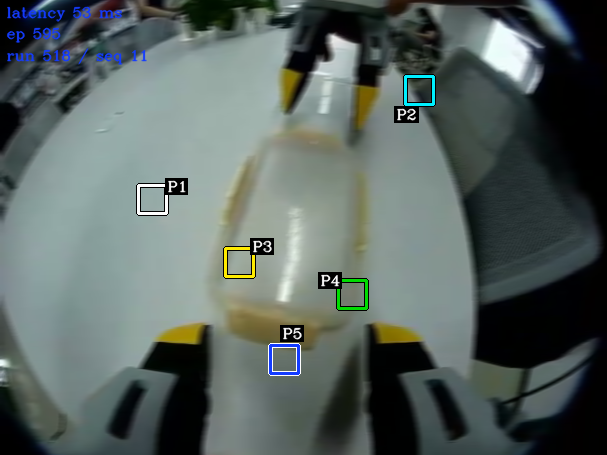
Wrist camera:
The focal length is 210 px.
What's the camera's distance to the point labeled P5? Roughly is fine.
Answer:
~5 in
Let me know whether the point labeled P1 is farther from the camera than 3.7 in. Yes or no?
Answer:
Yes
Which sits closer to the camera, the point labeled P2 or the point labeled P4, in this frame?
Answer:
The point labeled P4
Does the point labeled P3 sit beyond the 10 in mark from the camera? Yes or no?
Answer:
No
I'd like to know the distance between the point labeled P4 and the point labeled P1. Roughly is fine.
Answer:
~8 in
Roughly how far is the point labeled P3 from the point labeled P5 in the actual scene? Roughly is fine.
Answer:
~3 in
